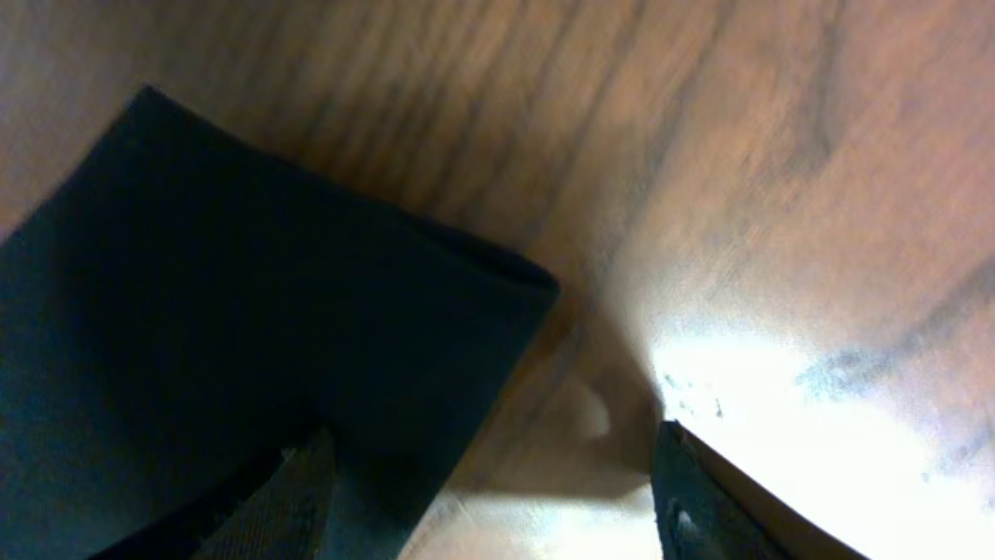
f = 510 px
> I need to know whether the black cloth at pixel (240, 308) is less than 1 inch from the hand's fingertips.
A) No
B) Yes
A
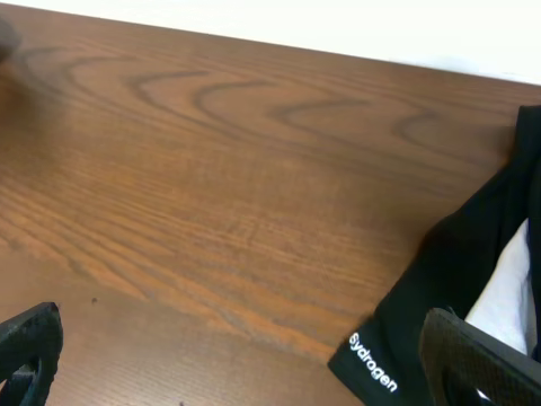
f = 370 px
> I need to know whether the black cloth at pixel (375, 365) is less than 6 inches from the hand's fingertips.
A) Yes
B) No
B
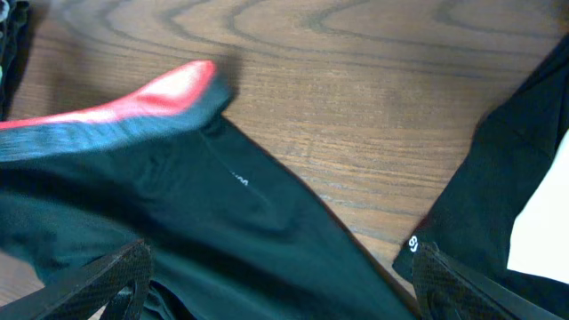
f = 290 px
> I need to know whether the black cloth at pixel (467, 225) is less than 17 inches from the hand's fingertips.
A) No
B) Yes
B
